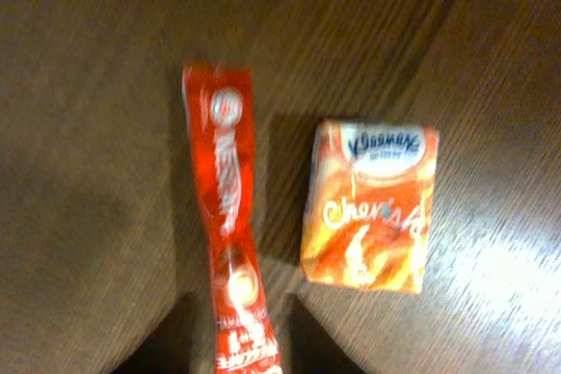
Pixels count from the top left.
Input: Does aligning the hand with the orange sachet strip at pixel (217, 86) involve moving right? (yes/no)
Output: No
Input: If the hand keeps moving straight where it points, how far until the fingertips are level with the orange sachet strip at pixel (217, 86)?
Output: About 8.4 centimeters
